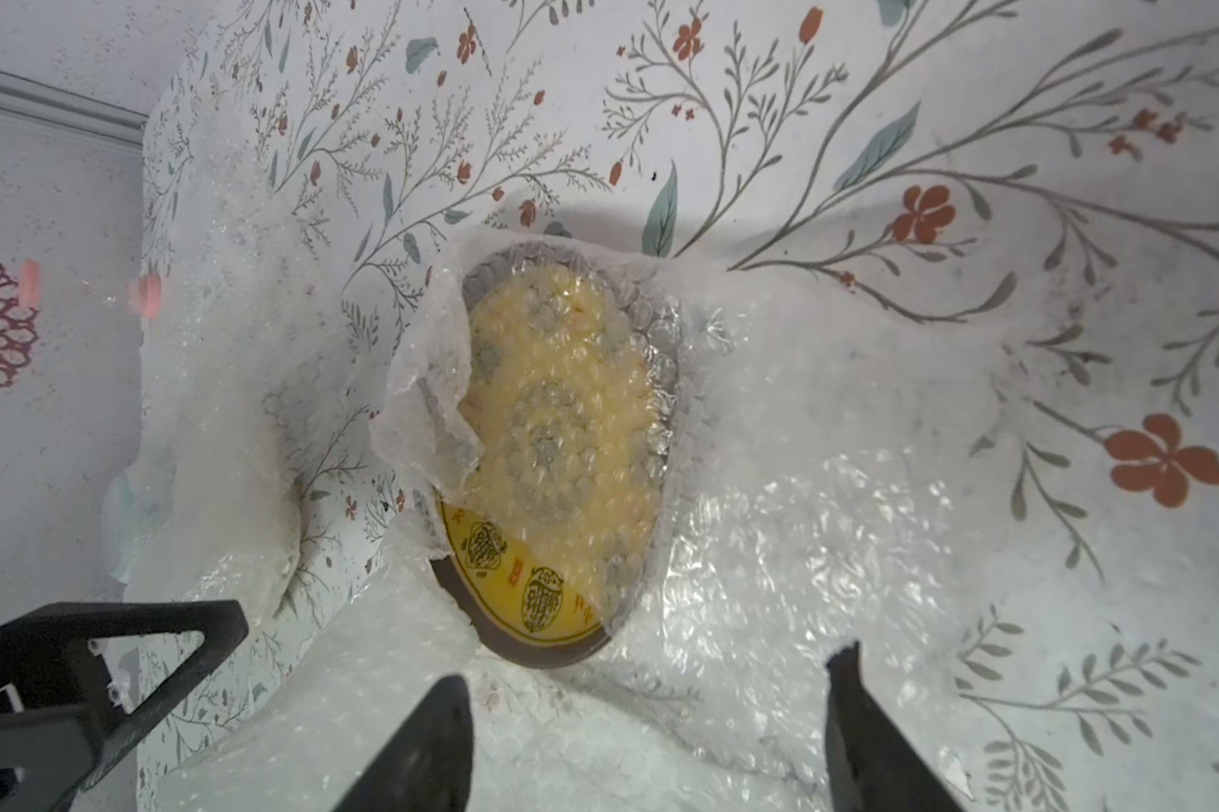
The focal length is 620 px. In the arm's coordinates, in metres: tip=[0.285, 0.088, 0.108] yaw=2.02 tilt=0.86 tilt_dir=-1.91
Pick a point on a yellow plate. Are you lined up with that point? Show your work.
Yellow plate: pixel (536, 620)
Spot straight below the gripper: (877, 595)
Offset right in the picture ≈ -0.131 m
Offset up in the picture ≈ -0.027 m
Picture right, in the arm's axes = (cos(yaw), sin(yaw)) = (cos(2.02), sin(2.02)) = (-0.434, 0.901)
Picture up, in the arm's axes = (-sin(yaw), cos(yaw)) = (-0.901, -0.434)
Move = offset right × picture right + offset up × picture up = -0.131 × (-0.434, 0.901) + (-0.027) × (-0.901, -0.434) = (0.081, -0.106) m
New position = tip + move = (0.285, 0.088) + (0.081, -0.106) = (0.366, -0.018) m
Length of the move = √(0.081² + (-0.106)²) = 0.133 m
Lined up (within 0.02 m)? 0.133 ≥ 0.02, so no
